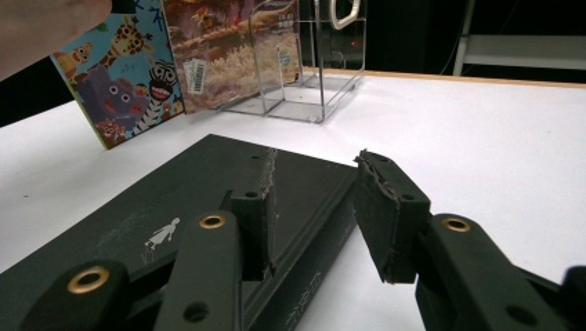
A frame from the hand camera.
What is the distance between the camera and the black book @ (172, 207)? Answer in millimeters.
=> The camera is 198 millimeters from the black book @ (172, 207).
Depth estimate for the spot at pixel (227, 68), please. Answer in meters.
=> Estimated at 0.384 meters.
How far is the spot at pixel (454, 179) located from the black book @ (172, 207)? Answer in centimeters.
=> That's roughly 21.5 centimeters.
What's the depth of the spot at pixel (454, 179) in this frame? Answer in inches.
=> About 9.5 inches from the camera.
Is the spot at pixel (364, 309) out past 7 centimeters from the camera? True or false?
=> true
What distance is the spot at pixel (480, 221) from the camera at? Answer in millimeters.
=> Depth: 204 millimeters.
